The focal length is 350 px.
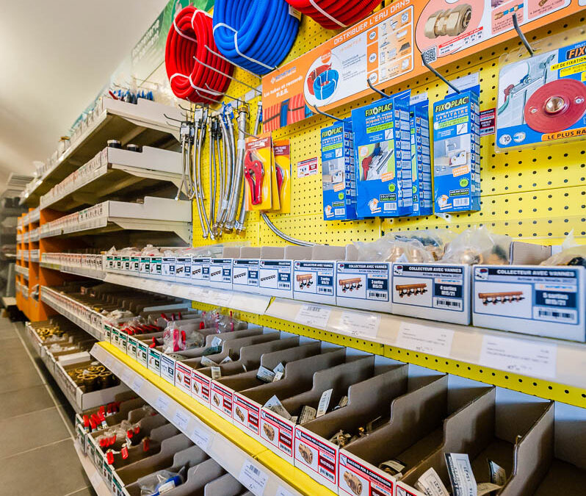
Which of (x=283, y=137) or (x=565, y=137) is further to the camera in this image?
(x=283, y=137)

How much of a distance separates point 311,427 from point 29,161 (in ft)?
34.1

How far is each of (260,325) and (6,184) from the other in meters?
9.20

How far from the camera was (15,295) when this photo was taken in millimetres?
8586

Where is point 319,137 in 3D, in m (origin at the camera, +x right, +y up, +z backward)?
(0.11, 0.46, -1.45)

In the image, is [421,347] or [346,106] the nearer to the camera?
[421,347]

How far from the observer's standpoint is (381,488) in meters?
0.59

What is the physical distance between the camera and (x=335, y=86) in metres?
1.26

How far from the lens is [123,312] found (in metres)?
2.44

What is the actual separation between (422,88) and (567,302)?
0.88 meters

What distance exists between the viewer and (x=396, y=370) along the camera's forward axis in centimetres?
102

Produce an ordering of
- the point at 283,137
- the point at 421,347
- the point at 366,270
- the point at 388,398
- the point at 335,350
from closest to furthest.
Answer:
1. the point at 421,347
2. the point at 366,270
3. the point at 388,398
4. the point at 335,350
5. the point at 283,137

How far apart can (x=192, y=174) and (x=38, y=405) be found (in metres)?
2.56

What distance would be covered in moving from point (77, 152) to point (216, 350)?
9.49ft

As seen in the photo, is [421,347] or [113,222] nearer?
[421,347]

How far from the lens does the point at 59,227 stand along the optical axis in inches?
138

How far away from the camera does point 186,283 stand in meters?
1.43

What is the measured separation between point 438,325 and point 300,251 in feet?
1.88

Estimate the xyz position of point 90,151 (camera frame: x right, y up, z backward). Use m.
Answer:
(-1.92, 0.92, -3.29)

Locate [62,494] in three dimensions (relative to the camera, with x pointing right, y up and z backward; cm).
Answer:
(-130, -139, -196)

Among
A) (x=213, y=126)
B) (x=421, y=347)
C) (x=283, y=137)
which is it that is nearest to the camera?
(x=421, y=347)

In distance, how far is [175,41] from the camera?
88.1 inches

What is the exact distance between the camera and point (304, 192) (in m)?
1.51
